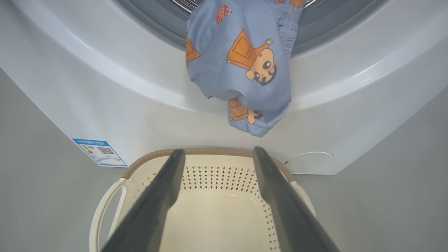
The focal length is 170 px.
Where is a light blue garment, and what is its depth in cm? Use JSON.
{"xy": [237, 67], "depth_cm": 13.8}
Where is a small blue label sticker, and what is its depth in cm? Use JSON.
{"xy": [98, 149], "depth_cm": 33.8}
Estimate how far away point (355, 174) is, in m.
0.42
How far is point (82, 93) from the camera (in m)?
0.22
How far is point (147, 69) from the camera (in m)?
0.21
